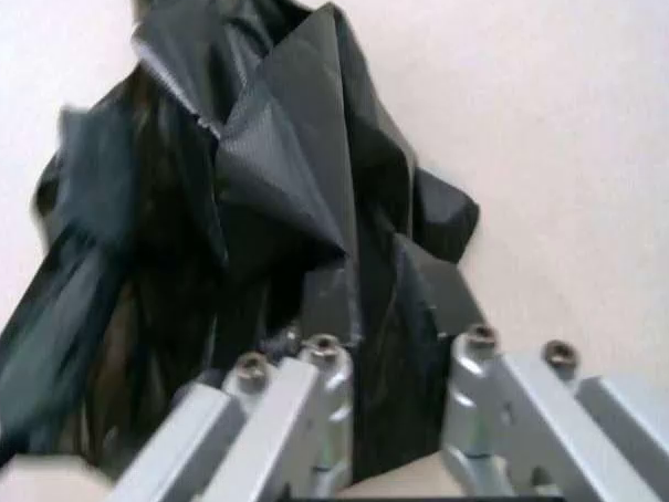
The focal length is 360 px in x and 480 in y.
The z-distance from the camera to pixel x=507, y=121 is 287 millimetres.
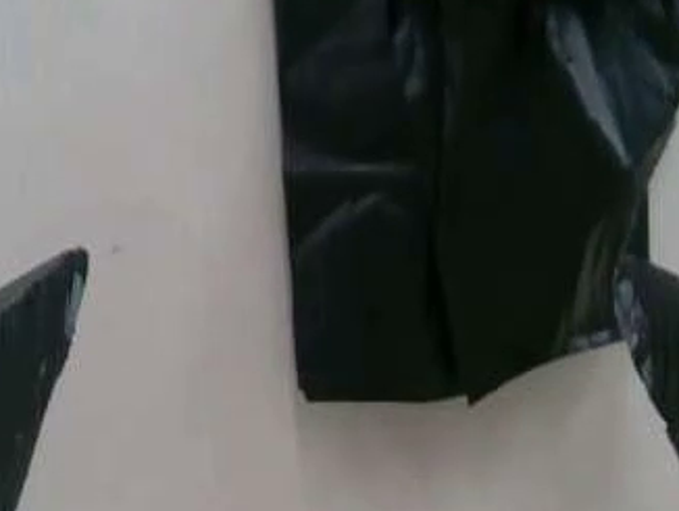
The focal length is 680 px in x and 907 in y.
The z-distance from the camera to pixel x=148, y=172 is 452 millimetres.
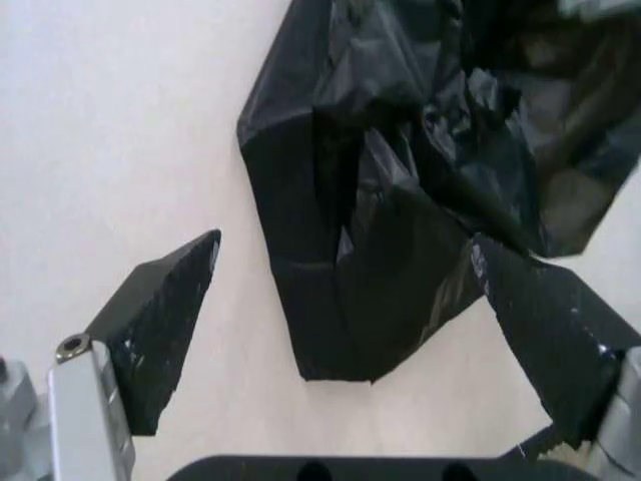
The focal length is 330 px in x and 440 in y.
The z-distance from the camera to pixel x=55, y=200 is 285 millimetres.
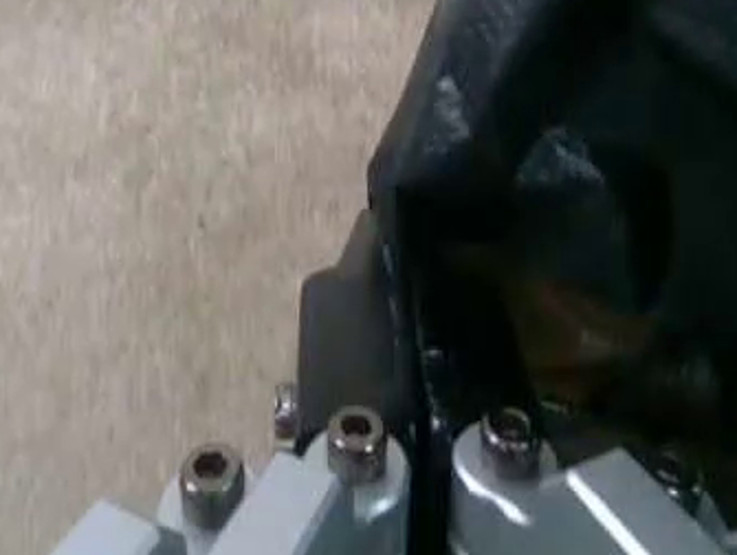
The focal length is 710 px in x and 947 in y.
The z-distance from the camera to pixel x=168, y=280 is 368 millimetres.
